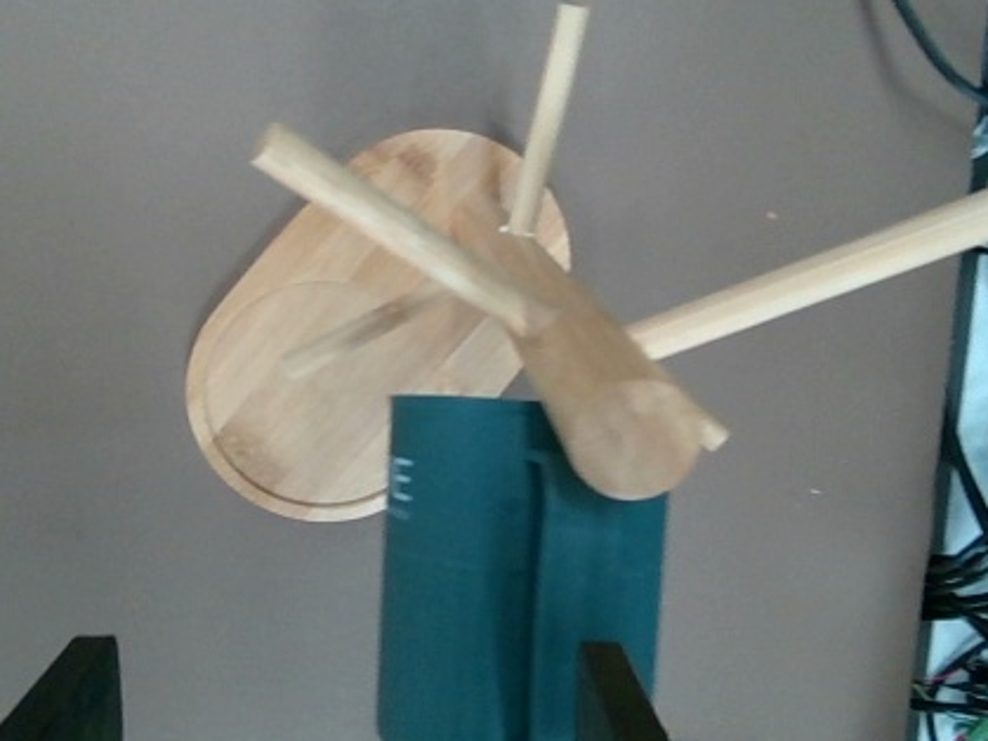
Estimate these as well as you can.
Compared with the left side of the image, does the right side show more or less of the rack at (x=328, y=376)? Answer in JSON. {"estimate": "less"}
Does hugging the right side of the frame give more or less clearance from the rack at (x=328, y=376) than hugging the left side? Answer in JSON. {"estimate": "more"}
